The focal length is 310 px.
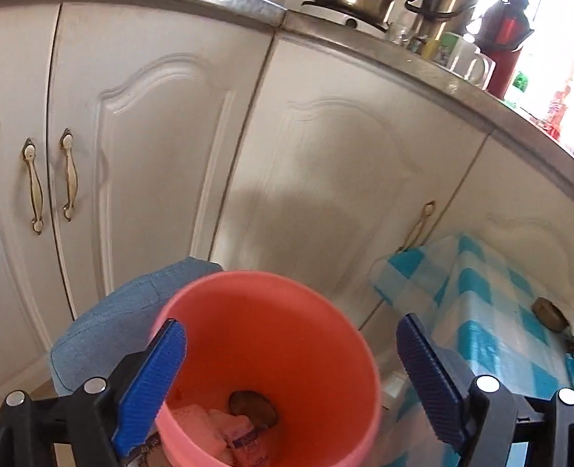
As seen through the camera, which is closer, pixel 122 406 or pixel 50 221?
pixel 122 406

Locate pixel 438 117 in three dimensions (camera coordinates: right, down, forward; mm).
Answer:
(245, -188, 440)

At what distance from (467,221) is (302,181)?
320 millimetres

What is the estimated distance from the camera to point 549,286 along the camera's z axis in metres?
0.423

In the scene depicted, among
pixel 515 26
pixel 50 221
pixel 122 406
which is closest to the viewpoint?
pixel 122 406

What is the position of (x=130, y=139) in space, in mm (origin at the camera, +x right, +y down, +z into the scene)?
(-223, -135, 392)

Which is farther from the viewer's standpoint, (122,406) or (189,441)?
(189,441)

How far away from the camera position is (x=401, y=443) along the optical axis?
219 millimetres

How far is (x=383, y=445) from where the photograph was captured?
0.856 ft

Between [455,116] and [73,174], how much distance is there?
21.94 inches

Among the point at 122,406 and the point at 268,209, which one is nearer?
the point at 122,406

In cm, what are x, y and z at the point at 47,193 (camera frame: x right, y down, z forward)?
(-30.3, -5.2, 30.7)

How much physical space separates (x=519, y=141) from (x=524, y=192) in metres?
0.087

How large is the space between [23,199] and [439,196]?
2.016 ft

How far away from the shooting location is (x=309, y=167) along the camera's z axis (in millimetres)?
588

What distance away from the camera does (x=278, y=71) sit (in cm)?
54.1

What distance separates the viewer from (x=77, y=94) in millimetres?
277

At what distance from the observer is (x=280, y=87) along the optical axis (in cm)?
55.2

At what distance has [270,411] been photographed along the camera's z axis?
398 mm

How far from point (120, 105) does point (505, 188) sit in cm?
59.1

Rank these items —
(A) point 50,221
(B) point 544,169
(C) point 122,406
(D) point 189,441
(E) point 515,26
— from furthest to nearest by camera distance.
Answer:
(E) point 515,26 > (B) point 544,169 > (A) point 50,221 > (D) point 189,441 > (C) point 122,406

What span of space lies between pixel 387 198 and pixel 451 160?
0.136 meters

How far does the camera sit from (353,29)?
0.430 meters
